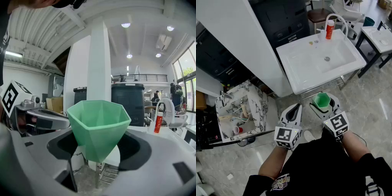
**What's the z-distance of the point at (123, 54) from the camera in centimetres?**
The depth is 412 centimetres.

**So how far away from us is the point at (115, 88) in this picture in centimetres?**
76 centimetres, roughly.

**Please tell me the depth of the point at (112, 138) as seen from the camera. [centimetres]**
Roughly 6 centimetres.

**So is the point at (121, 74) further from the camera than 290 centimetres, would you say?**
yes

